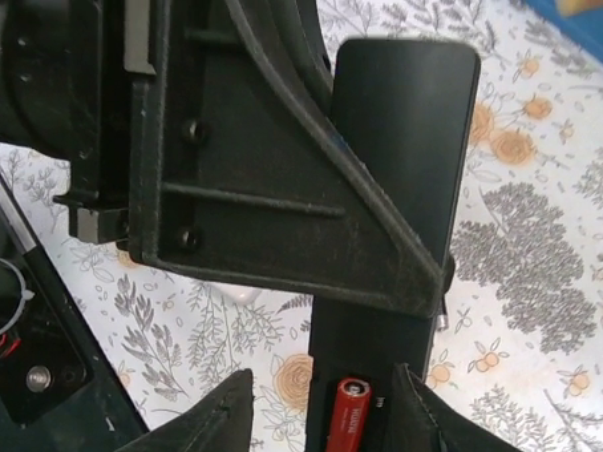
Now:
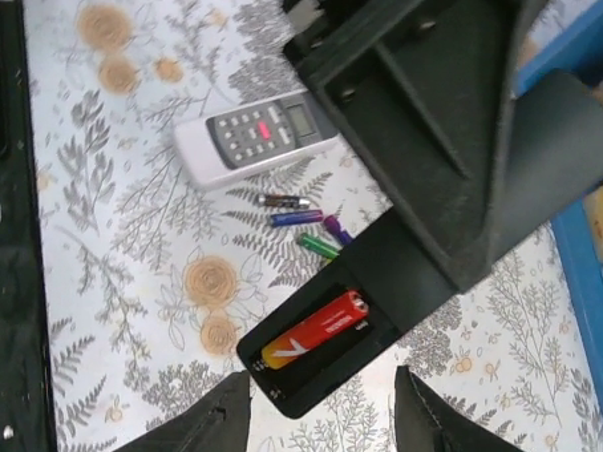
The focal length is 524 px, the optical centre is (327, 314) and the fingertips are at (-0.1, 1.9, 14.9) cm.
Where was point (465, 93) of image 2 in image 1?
[278, 147]
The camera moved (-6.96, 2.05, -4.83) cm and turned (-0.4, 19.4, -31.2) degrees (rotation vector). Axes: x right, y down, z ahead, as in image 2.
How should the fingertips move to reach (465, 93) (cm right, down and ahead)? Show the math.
In image 1: (278, 147)
Lens distortion: small
Corrected for the turn = (278, 147) rotated by (0.4, -19.4, 31.2) degrees = (201, 82)
Parallax in x = 201 - 465 = -264 px
Pixels from centre = 201 - 327 = -126 px
Depth = (focal length * move right - pixels from centre * move ahead) / parallax = (524 * (-6.96) - (-126) * (-4.83)) / (-264) = (-3647.04 - 608.58) / (-264) = -4255.62 / (-264) = 16.1 cm
Right of the camera = (x - centre x) * depth / focal length = (465 - 327) * 16.1 / 524 = 4.2 cm
Down from the camera = (y - centre y) * depth / focal length = (93 - 314) * 16.1 / 524 = -6.8 cm
From the fingertips = (right, down, depth) - fingertips = (4.2, -6.8, 16.1) - (-0.1, 1.9, 14.9) = (4.3, -8.7, 1.2) cm
If I closed now, would that point be between the fingertips? no
